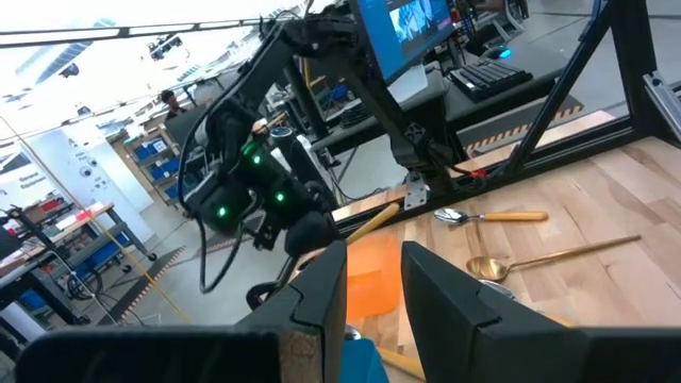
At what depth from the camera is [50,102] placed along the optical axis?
4.419 meters

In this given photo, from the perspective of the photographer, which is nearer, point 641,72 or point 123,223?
point 641,72

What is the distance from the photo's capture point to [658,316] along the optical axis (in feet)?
1.093

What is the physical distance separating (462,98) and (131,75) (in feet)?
17.294

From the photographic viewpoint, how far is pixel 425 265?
0.282 ft

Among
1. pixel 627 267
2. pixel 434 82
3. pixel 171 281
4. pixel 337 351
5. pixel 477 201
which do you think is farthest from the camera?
pixel 171 281

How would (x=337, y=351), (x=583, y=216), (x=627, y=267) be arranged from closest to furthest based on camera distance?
1. (x=337, y=351)
2. (x=627, y=267)
3. (x=583, y=216)

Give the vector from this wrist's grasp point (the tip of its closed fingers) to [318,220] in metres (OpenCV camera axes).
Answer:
(-0.042, 0.015, 0.339)

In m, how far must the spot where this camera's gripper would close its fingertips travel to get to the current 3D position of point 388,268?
0.444

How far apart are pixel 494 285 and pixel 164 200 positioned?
19.213ft

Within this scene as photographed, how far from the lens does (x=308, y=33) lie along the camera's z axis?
51.0cm

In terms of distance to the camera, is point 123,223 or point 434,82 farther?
point 123,223

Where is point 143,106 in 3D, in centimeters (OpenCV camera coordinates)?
(-291.2, -127.4, 496.7)

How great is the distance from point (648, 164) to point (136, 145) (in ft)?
19.328

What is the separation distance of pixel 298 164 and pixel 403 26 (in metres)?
1.280

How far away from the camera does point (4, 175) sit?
3.968 meters

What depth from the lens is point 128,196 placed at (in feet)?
16.682

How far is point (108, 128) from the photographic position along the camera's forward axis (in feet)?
16.213

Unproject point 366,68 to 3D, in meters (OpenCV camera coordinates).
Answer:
(0.039, -0.211, 0.577)

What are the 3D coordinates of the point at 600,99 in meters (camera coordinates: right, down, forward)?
(1.912, -0.708, 2.535)

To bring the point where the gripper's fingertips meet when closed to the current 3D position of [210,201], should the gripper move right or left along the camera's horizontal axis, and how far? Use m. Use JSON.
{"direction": "left", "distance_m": 0.181}

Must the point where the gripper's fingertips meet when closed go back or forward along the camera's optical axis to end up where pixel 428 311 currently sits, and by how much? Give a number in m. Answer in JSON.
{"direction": "back", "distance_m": 0.028}

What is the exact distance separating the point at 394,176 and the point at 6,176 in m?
4.475

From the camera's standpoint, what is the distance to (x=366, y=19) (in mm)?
806

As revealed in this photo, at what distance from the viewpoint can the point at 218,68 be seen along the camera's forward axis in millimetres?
5030

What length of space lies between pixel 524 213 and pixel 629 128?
10.20 inches

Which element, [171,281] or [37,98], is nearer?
[171,281]
